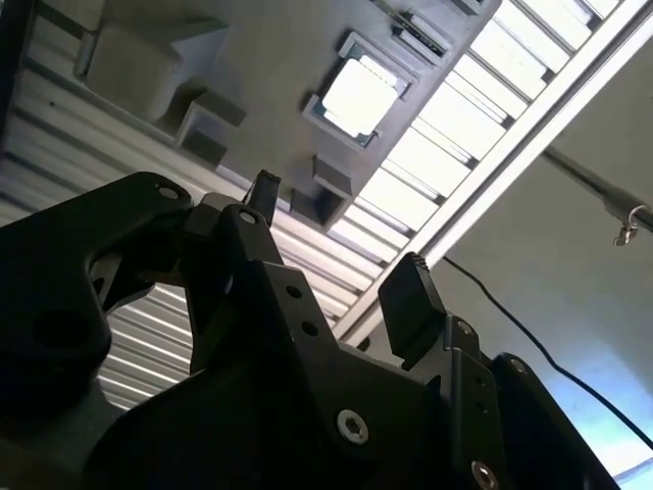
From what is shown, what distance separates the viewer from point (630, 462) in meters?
2.104

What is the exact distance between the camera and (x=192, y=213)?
10.6 cm

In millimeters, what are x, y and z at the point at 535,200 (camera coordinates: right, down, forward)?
(649, -136, 1244)

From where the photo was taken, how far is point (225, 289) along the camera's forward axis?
0.100 metres

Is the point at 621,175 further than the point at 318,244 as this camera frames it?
Yes

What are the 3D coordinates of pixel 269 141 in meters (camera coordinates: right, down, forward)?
(-0.043, -0.079, 0.309)

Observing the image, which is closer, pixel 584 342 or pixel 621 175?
pixel 621 175

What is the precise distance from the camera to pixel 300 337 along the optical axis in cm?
7.4

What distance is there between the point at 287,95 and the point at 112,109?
0.133 metres

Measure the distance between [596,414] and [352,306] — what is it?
207.0 centimetres

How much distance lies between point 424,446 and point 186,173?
30.4 centimetres

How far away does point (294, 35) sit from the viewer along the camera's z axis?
0.271m

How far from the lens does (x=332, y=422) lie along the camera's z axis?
6.1cm

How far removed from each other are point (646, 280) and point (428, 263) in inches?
58.07

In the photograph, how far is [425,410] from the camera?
0.267 ft

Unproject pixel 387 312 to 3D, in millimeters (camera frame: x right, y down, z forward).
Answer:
(22, 24, 144)

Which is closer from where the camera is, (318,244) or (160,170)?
(160,170)

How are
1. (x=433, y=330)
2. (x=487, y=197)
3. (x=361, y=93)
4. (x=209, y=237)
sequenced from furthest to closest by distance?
1. (x=487, y=197)
2. (x=361, y=93)
3. (x=433, y=330)
4. (x=209, y=237)

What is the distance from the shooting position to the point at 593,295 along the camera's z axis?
145.0cm

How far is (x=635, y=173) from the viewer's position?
121.3cm

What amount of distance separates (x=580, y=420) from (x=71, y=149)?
2.303m

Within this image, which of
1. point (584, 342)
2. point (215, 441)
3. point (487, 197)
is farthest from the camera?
point (584, 342)

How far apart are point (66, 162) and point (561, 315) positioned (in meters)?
1.646
